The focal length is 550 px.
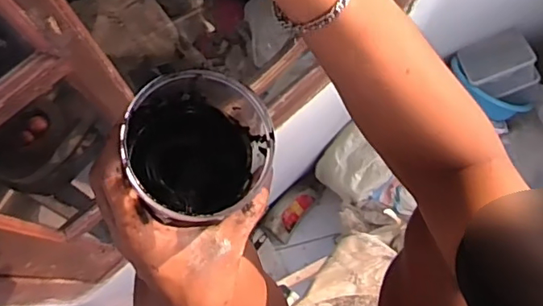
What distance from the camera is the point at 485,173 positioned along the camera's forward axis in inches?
13.60

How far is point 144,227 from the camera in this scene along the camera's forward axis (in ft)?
1.17

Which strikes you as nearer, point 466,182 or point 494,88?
point 466,182

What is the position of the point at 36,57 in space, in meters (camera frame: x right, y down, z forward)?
(-0.160, -0.065, 0.371)

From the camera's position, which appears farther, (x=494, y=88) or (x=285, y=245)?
(x=285, y=245)

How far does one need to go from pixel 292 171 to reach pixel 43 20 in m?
1.40

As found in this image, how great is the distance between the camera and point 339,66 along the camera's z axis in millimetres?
313

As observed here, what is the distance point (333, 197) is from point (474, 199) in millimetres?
1407

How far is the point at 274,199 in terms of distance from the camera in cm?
171.3

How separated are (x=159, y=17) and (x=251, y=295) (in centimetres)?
73.1

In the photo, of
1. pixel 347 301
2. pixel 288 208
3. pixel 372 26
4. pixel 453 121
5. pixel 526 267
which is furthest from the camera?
pixel 288 208

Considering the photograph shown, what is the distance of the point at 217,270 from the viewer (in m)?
0.36

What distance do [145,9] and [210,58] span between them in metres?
0.18

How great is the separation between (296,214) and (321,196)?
0.11 meters

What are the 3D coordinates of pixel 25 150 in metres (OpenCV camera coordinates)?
(-0.380, -0.003, 0.841)

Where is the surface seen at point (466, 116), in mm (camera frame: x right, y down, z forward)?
(121, -23, 338)

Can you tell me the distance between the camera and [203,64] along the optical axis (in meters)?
1.14

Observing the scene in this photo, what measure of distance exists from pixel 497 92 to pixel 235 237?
1.24 metres

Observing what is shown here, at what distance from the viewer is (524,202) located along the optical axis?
137.7 centimetres

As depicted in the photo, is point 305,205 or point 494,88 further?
point 305,205

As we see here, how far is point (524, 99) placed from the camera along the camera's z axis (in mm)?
1417

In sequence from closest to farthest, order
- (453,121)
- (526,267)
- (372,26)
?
(372,26), (453,121), (526,267)

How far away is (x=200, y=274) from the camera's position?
1.178 feet
